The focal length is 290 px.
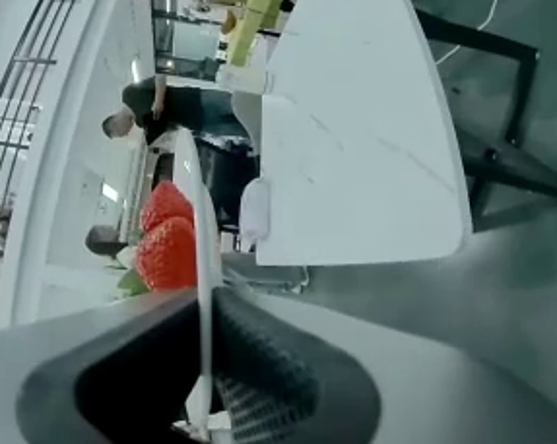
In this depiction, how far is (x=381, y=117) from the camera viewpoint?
40.4 centimetres

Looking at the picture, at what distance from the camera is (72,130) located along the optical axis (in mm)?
2841

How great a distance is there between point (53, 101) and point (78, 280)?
7.219ft

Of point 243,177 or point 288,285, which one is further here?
point 288,285

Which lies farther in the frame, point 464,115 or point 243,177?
point 243,177

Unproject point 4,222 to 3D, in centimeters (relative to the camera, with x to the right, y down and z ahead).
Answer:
(-336.4, 19.9, 275.3)

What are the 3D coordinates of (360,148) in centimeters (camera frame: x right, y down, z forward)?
(13.0, -11.1, 45.7)

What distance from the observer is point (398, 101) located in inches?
14.48

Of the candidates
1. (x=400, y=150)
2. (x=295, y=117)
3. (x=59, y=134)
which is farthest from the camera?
(x=59, y=134)

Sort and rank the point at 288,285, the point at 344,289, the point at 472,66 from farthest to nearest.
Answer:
the point at 288,285
the point at 344,289
the point at 472,66

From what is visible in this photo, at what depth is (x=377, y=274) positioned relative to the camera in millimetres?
1574

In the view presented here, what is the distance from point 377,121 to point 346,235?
0.594 feet

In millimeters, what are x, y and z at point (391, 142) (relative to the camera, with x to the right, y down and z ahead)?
(153, -100, 386)

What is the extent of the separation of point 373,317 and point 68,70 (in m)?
4.09

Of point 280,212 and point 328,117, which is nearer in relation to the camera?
point 328,117

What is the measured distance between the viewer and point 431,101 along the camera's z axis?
0.31 m

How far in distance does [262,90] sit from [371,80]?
591mm

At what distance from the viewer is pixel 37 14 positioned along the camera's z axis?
279.5 cm

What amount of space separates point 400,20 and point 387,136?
163 mm

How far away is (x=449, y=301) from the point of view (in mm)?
1140

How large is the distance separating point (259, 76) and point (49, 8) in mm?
4826

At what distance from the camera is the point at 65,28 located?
2963mm

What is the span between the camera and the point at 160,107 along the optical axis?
1.92 m
